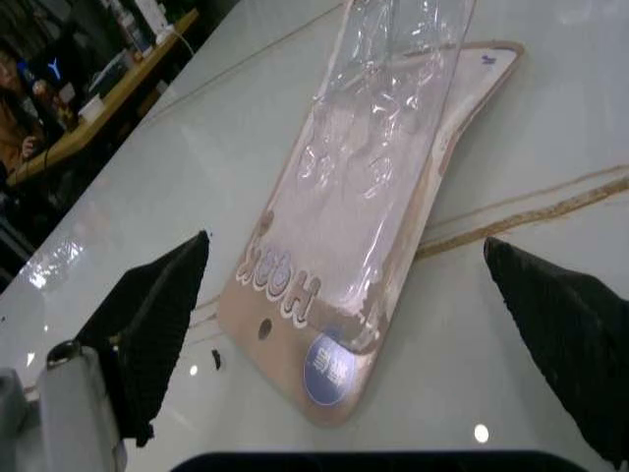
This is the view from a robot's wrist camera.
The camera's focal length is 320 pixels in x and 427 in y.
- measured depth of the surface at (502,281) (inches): 4.1
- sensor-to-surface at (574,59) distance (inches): 5.5
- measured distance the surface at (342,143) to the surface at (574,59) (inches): 4.2
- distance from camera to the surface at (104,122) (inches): 47.6
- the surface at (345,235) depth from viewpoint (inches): 5.4
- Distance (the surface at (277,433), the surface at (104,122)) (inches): 54.8
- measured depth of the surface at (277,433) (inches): 4.8
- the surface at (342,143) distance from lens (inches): 6.4
